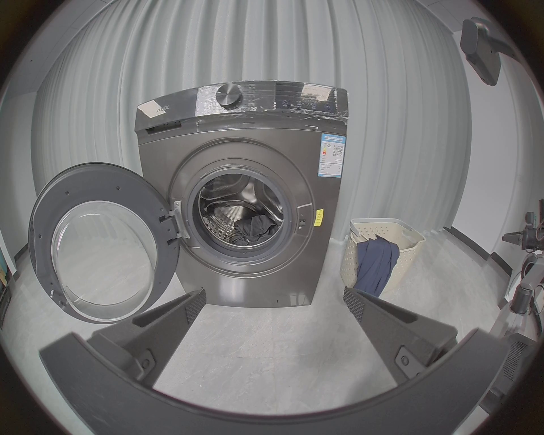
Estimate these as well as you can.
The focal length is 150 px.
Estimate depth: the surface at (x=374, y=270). ~0.495 meters
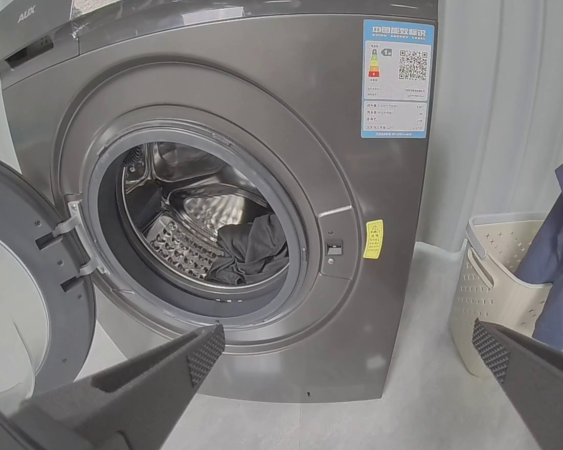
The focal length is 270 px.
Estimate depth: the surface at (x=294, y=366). ~0.465 meters
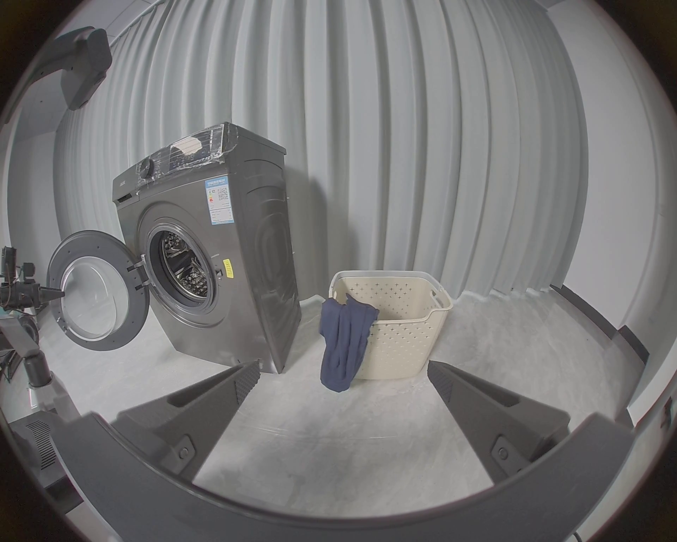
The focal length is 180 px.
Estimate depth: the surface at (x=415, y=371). ~0.613 meters
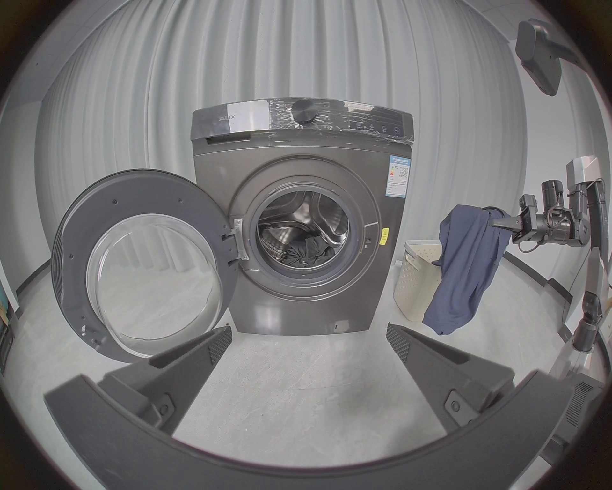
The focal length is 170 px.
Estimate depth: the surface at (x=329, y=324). ~0.634 meters
